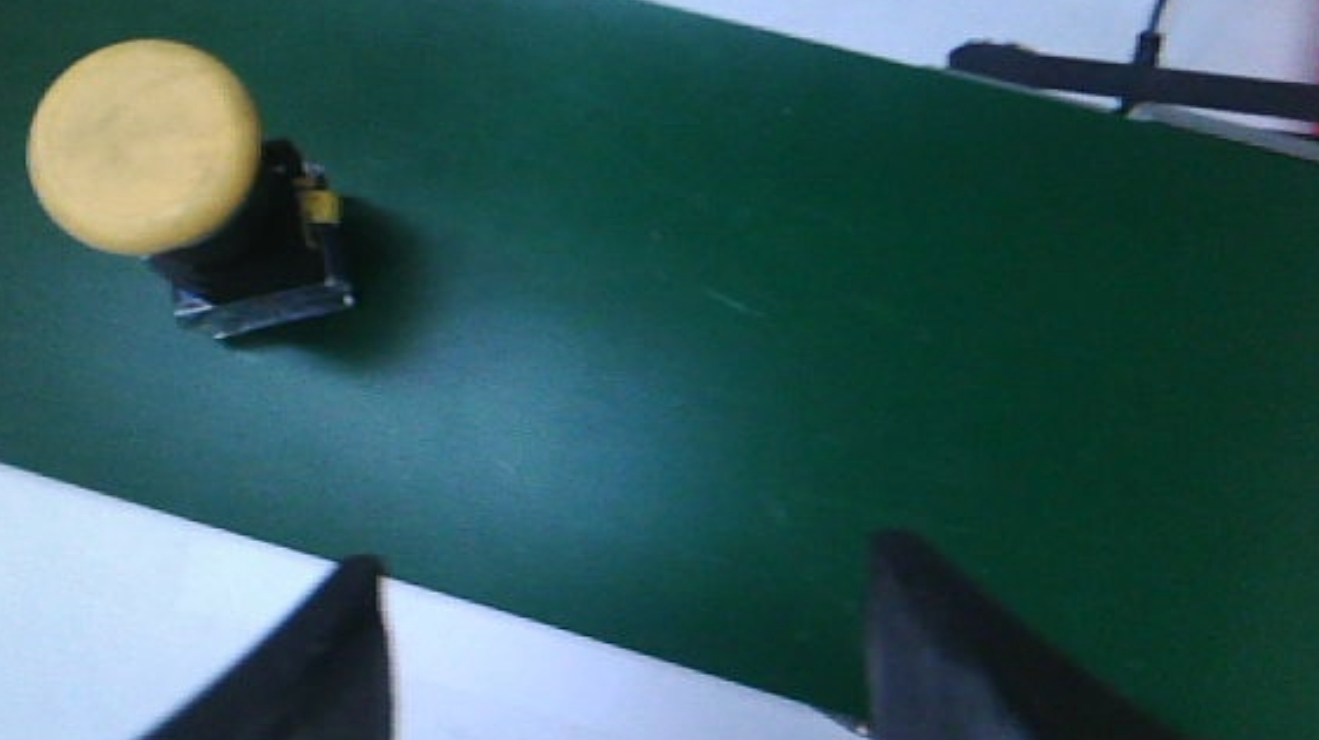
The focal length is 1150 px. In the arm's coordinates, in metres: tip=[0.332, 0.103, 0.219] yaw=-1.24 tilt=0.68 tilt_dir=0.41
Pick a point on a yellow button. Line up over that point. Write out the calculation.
Yellow button: pixel (144, 144)
Going straight down, the gripper lands at: (682, 668)
Error right in the image ≈ -0.080 m
Error up in the image ≈ 0.084 m
Image right, in the arm's axes = (cos(yaw), sin(yaw)) = (cos(-1.24), sin(-1.24)) = (0.325, -0.946)
Image up, in the arm's axes = (-sin(yaw), cos(yaw)) = (0.946, 0.325)
Move = error right * image right + error up * image up = -0.080 * (0.325, -0.946) + 0.084 * (0.946, 0.325) = (0.053, 0.103) m
Target = tip + move = (0.332, 0.103) + (0.053, 0.103) = (0.385, 0.206) m
Length of the move = sqrt(0.053^2 + 0.103^2) = 0.116 m
Already lined up (within 0.02 m)? 0.116 >= 0.02, so no
